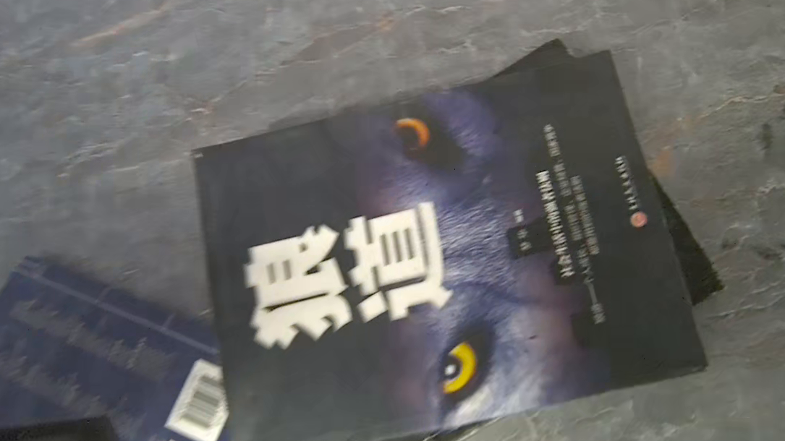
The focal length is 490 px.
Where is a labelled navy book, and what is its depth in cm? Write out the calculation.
Location: (446, 280)
Opposite edges: (214, 311), (661, 207)
Span in pixels = sqrt((661 - 214)**2 + (311 - 207)**2) = 459 px
Physical span ~ 21.1 cm
Depth = focal length * physical span / span in pixels = 490 * 21.1 / 459 = 22.5 cm
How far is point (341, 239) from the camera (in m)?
0.236
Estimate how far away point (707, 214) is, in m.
0.241
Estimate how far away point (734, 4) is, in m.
0.264
